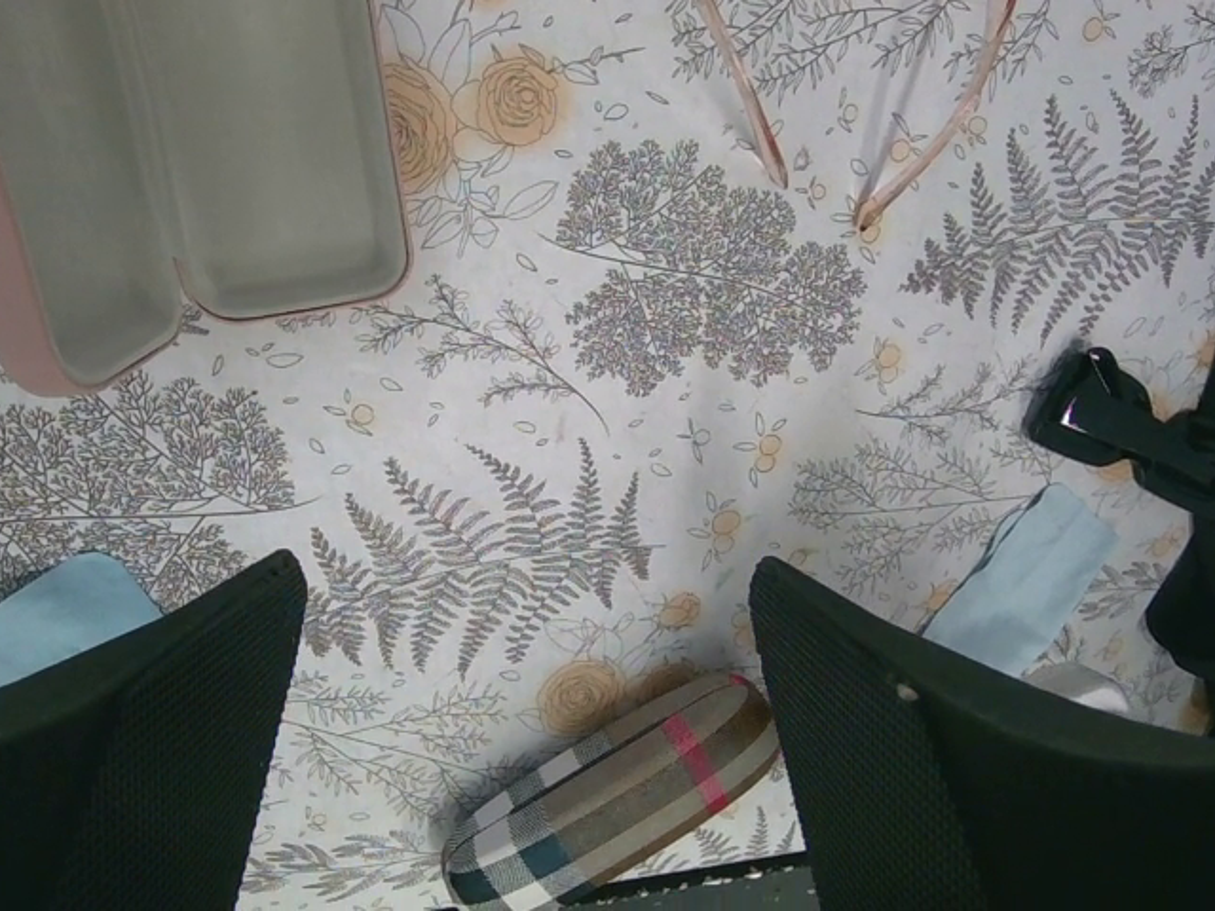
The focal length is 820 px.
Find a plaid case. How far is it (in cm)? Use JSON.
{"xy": [652, 777], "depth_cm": 33.1}
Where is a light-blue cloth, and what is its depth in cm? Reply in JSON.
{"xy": [82, 606], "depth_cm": 27.6}
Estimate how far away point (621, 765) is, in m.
0.335
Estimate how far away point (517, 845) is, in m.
0.330
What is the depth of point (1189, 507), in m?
0.408
